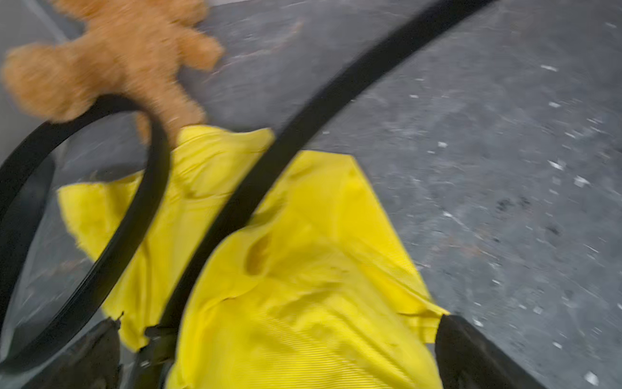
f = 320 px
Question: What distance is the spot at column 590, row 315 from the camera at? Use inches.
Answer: 12.2in.

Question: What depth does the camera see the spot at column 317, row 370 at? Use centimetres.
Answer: 23.4cm.

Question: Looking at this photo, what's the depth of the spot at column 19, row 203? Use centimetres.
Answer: 36.8cm.

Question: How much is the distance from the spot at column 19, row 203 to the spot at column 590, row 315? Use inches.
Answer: 23.9in.

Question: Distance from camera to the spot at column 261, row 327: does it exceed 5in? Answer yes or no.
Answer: Yes.

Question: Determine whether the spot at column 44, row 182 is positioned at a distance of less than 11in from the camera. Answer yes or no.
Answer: No.

